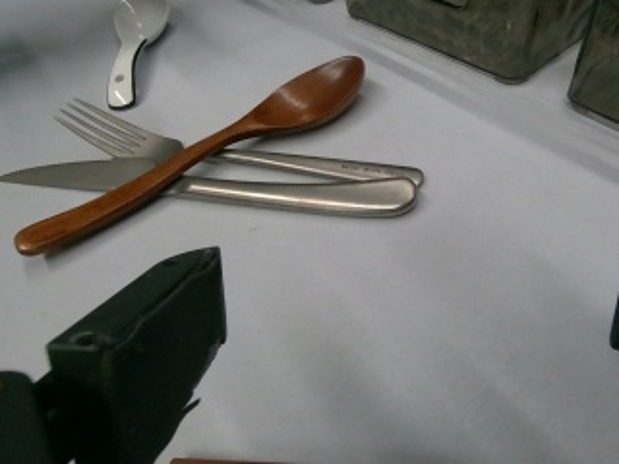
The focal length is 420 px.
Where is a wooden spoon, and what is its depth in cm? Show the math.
Pixel: (258, 120)
Edges: (16, 247), (362, 74)
Size in pixels = sqrt((362 - 16)**2 + (247 - 74)**2) = 387 px
True size ~ 17.6 cm
Depth = focal length * true size / size in pixels = 420 * 17.6 / 387 = 19.1 cm
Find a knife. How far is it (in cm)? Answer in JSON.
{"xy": [206, 188], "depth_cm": 19.6}
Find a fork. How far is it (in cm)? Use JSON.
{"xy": [285, 163], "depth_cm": 20.1}
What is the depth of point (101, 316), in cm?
6.1
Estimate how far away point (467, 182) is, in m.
0.18
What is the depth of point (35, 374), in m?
0.15
